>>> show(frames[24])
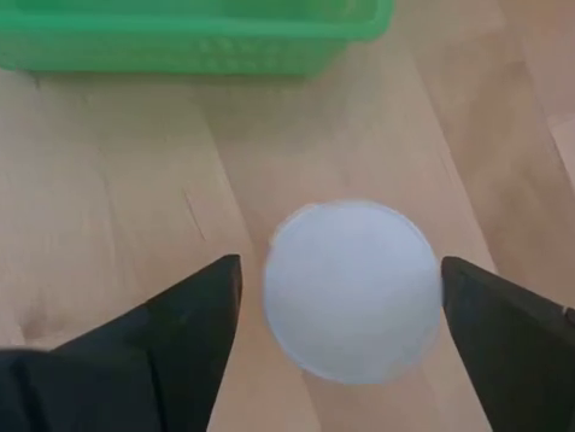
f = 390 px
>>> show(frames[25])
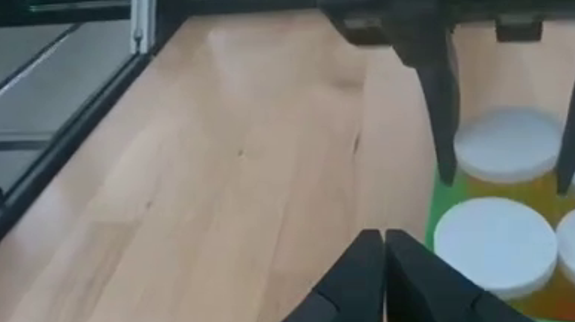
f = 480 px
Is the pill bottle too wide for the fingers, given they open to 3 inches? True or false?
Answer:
false
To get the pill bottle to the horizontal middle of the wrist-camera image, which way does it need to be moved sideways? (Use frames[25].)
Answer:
left
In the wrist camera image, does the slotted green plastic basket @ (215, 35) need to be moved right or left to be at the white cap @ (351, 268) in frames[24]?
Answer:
right
